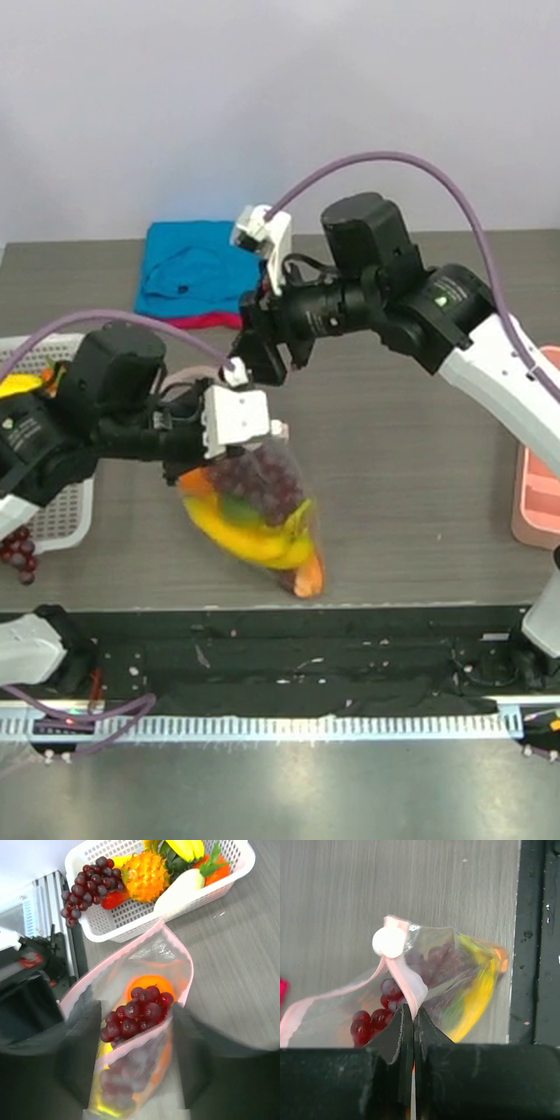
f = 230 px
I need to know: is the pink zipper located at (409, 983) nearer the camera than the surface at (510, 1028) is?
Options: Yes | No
Yes
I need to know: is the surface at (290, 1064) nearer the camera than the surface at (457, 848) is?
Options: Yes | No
Yes
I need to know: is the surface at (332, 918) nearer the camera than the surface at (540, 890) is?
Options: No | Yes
No
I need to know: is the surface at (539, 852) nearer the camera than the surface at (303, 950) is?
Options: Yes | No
Yes
